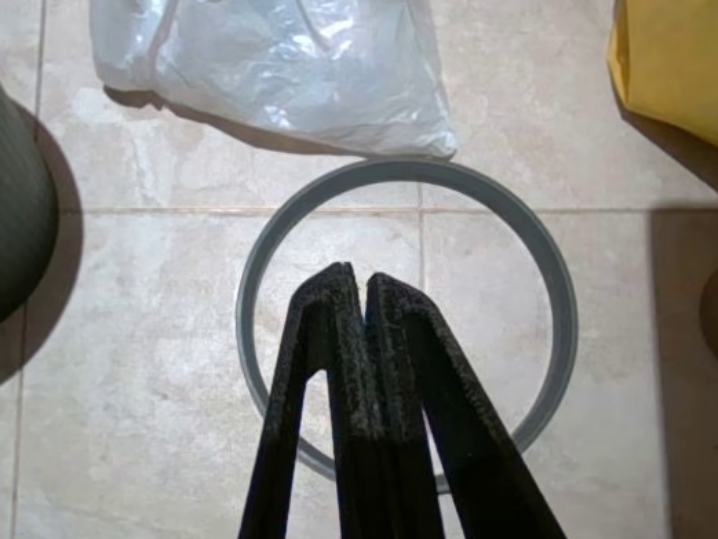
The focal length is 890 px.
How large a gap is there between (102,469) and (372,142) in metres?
0.315

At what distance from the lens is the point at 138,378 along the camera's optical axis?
650 millimetres

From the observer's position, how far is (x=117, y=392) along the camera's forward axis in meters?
0.647

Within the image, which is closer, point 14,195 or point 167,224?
point 14,195

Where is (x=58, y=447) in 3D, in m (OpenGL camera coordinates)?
(-0.225, -0.133, -0.635)

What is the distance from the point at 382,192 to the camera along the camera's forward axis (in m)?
0.697

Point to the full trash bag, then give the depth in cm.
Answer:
[276,2], 62.8 cm

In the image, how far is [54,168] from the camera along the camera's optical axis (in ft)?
2.247

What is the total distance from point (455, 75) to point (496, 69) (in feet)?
0.110

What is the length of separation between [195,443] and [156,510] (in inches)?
2.23

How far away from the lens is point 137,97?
2.303ft

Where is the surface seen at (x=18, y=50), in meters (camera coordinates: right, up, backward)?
(-0.276, 0.176, -0.706)

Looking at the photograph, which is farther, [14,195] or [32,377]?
[32,377]

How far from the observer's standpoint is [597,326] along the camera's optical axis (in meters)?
0.682

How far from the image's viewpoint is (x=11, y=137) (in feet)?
1.721

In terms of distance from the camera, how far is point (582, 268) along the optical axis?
2.269 feet

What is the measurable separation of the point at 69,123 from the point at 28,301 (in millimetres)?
146
